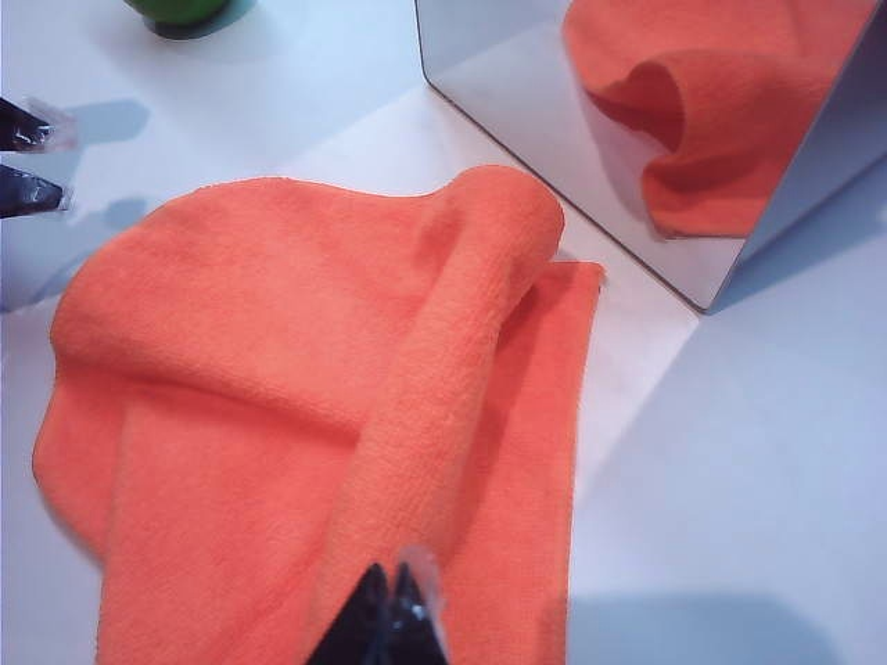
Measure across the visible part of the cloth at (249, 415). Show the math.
Physical span ≈ 21.8 cm
Edges: (44, 417), (575, 414)
Span in pixels = √((575 - 44)² + (417 - 414)²) = 531 px
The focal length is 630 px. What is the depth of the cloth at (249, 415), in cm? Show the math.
Depth = focal length · physical span / span in pixels = 630 · 21.8 / 531 = 25.9 cm
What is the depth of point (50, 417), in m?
0.262
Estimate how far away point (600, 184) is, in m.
0.264
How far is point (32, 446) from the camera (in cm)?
27.2
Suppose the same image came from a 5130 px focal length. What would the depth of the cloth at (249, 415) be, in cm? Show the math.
Depth = focal length · physical span / span in pixels = 5130 · 21.8 / 531 = 210.6 cm
